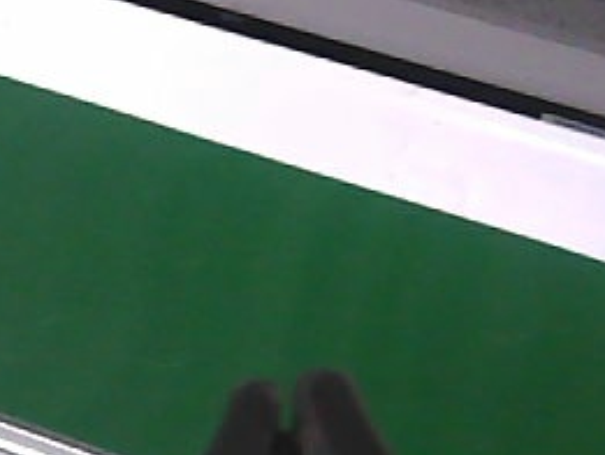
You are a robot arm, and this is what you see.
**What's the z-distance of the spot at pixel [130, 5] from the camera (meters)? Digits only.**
0.630

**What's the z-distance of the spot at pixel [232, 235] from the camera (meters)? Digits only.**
0.402

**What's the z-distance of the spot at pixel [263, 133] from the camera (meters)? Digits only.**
0.560

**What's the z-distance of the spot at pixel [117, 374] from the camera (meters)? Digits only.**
0.348

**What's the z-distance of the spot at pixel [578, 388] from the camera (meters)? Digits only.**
0.371

